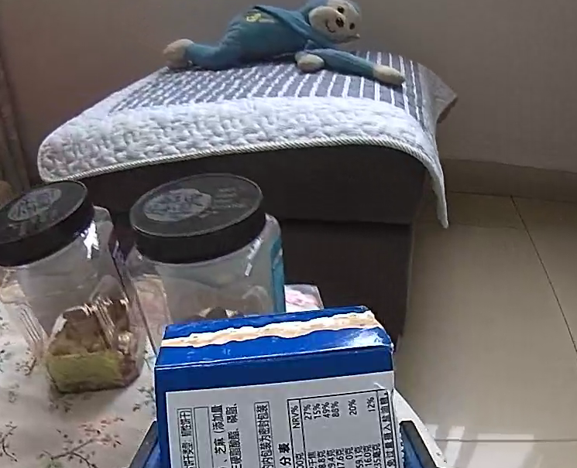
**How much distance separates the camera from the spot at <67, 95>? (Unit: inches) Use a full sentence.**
The distance between the camera and the spot at <67, 95> comes out to 47.8 inches.

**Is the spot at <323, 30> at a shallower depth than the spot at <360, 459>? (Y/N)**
N

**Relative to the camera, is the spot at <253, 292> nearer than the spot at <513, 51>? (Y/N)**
Y

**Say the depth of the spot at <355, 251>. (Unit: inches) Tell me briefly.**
The spot at <355, 251> sits 24.7 inches from the camera.

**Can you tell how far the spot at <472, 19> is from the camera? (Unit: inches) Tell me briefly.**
The depth of the spot at <472, 19> is 38.4 inches.

